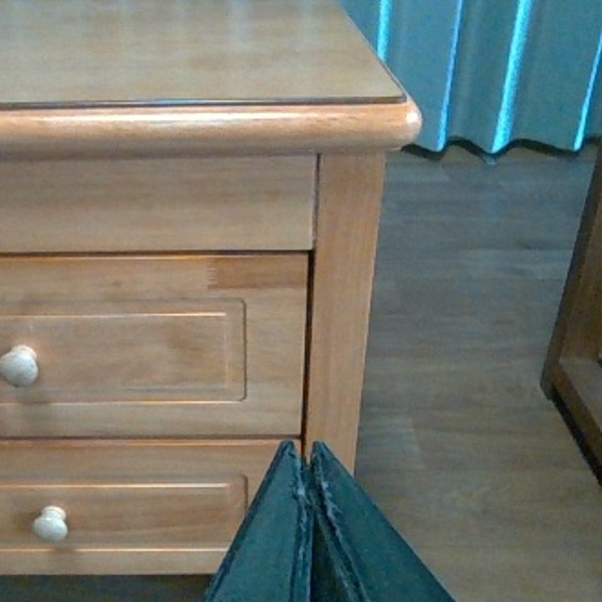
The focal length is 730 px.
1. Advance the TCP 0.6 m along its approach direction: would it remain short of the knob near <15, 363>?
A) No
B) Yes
A
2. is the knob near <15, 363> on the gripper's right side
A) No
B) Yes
A
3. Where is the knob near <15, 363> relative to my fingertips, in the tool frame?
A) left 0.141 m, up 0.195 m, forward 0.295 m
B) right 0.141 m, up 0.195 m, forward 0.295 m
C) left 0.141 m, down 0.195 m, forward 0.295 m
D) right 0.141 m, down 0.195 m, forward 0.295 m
C
